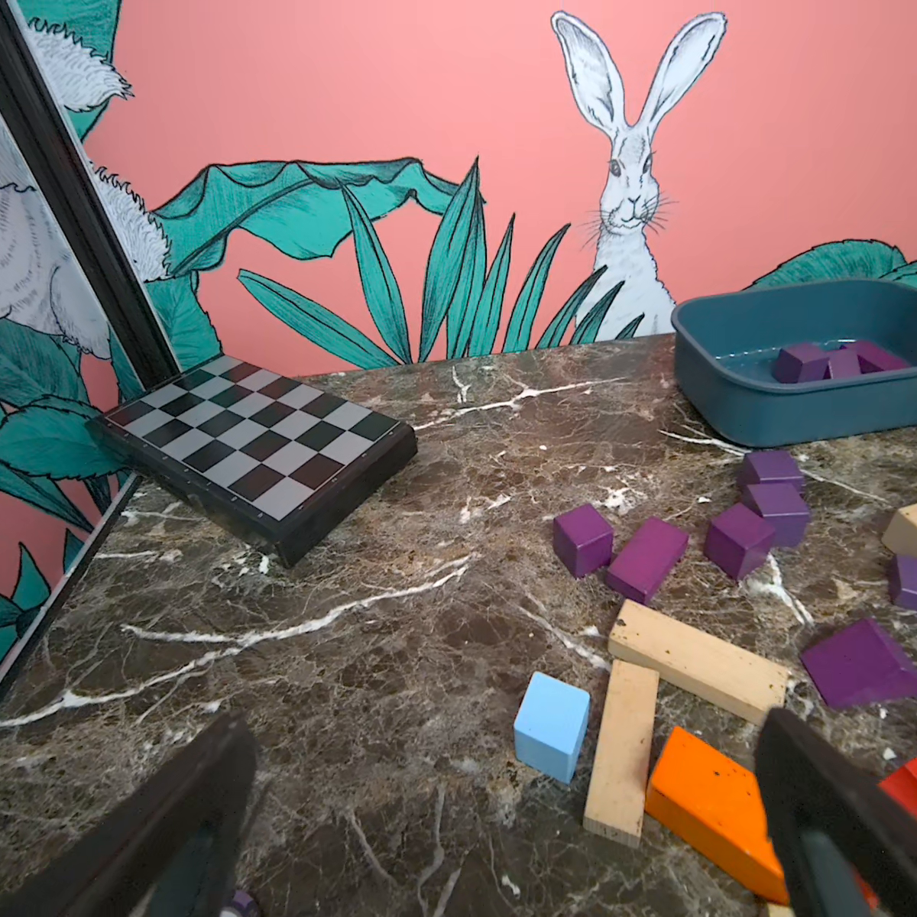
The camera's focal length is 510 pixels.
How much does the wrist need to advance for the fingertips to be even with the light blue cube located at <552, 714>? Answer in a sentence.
The forward distance from the fingertips along the gripper's pointing direction to the light blue cube located at <552, 714> is 10.0 centimetres.

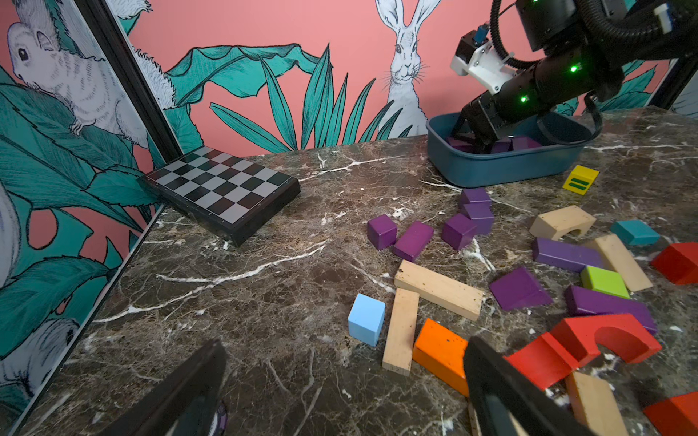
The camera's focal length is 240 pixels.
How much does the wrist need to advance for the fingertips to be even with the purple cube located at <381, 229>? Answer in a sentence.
The forward distance from the fingertips along the gripper's pointing direction to the purple cube located at <381, 229> is 21.1 centimetres.

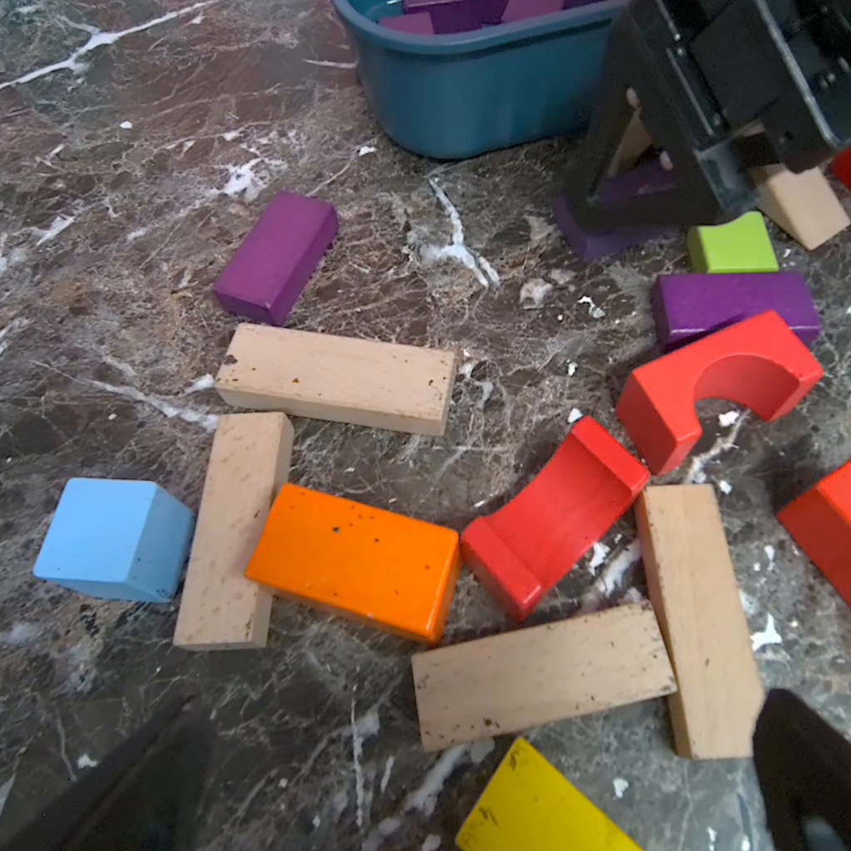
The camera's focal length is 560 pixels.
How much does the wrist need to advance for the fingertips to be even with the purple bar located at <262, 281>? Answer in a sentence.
The forward distance from the fingertips along the gripper's pointing direction to the purple bar located at <262, 281> is 16.9 centimetres.

